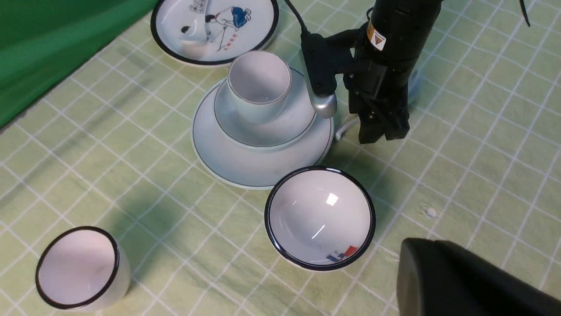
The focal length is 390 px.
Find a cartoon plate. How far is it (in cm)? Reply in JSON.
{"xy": [240, 23], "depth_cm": 59.6}
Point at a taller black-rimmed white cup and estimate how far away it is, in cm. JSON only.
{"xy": [82, 273], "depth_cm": 39.1}
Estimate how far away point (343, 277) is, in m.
0.422
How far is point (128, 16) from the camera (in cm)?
59.6
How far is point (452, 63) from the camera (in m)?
0.554
